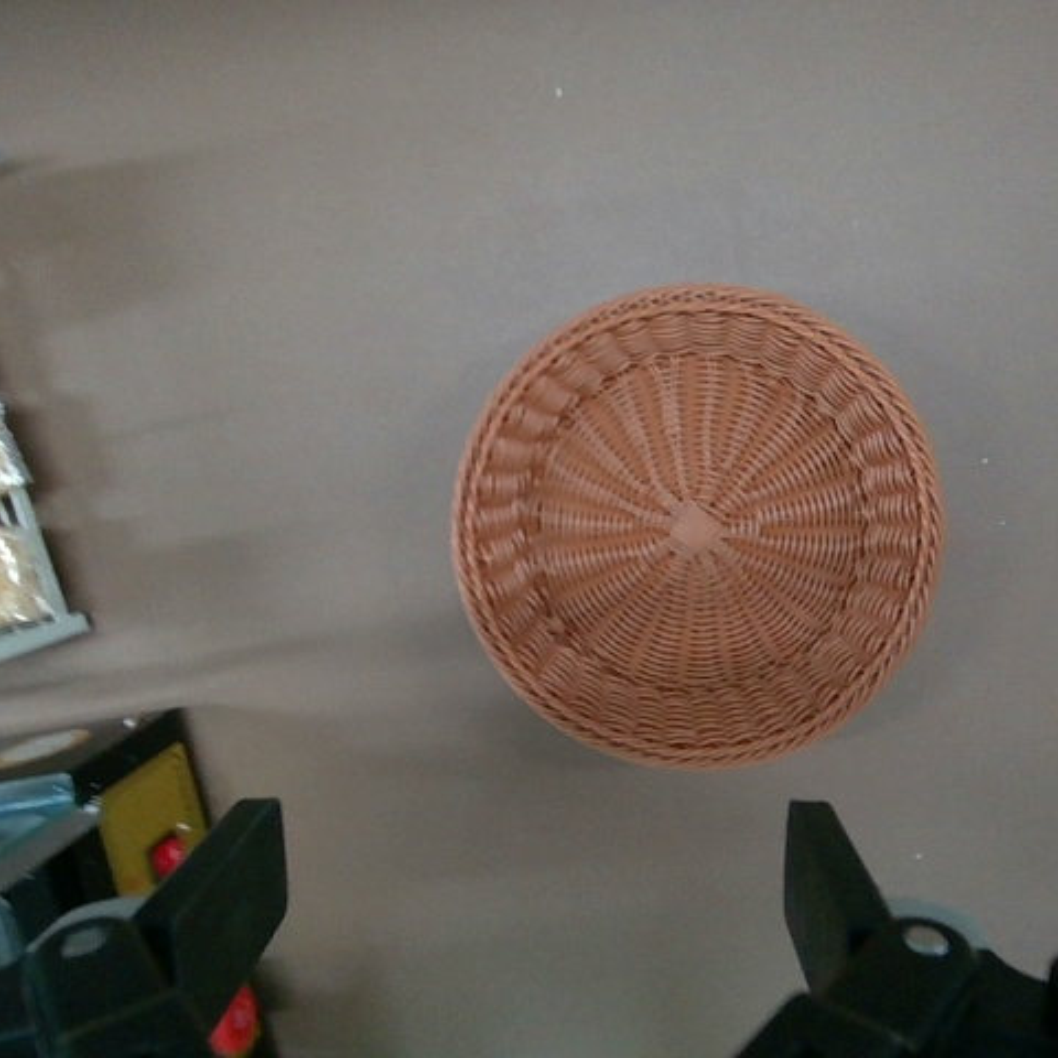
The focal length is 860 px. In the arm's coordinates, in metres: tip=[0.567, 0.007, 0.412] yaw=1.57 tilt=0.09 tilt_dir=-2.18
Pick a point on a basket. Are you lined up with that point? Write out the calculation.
Basket: at (699, 523)
Where the gripper would land: (629, 549)
Gap right in the image ≈ 0.045 m
Gap up in the image ≈ 0.017 m
Image right, in the arm's axes = (cos(yaw), sin(yaw)) = (cos(1.57), sin(1.57)) = (0.001, 1.000)
Image up, in the arm's axes = (-sin(yaw), cos(yaw)) = (-1.000, 0.001)
Move = gap right × image right + gap up × image up = 0.045 × (0.001, 1.000) + 0.017 × (-1.000, 0.001) = (-0.017, 0.045) m
Target = tip + move = (0.567, 0.007) + (-0.017, 0.045) = (0.550, 0.052) m
Distance to move = √((-0.017)² + 0.045²) = 0.048 m
Lined up (within 0.02 m)? 0.048 ≥ 0.02, so no
